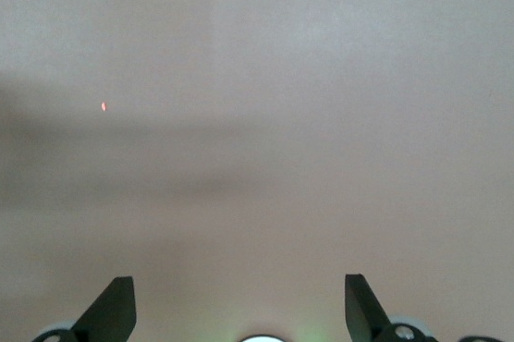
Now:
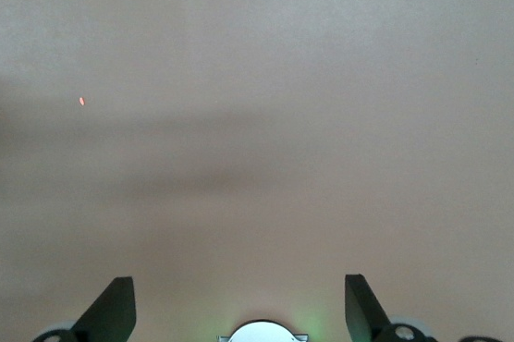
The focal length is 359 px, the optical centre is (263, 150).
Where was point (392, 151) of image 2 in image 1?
[404, 174]
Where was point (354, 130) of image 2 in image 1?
[369, 152]
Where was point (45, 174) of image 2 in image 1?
[60, 176]
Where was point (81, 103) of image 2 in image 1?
[103, 108]
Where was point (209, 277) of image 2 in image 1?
[215, 289]
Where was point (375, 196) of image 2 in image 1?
[385, 217]
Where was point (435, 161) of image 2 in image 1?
[446, 186]
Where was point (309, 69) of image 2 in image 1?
[329, 90]
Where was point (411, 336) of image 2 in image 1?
on the gripper
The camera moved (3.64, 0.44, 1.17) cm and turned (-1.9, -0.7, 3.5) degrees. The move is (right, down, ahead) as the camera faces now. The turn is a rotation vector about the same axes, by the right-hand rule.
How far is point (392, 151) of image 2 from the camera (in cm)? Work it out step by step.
Match in image 1: (404, 174)
Lens distortion: small
Without the rotation = (404, 174) rotated by (1.9, 0.7, -3.5) degrees = (410, 153)
Parallax in x = 410 - 392 = 18 px
Pixels from centre = 410 - 263 = 147 px
Depth = (focal length × move right - pixels from centre × move ahead) / parallax = (359 × 3.64 - 147 × 1.17) / 18 = (1306.76 - 171.99) / 18 = 1134.77 / 18 = 63.0 cm
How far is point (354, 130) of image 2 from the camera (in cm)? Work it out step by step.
Match in image 1: (369, 152)
Lens distortion: small
Without the rotation = (369, 152) rotated by (1.9, 0.7, -3.5) degrees = (373, 133)
Parallax in x = 373 - 354 = 19 px
Pixels from centre = 373 - 263 = 110 px
Depth = (focal length × move right - pixels from centre × move ahead) / parallax = (359 × 3.64 - 110 × 1.17) / 19 = (1306.76 - 128.7) / 19 = 1178.06 / 19 = 62.0 cm
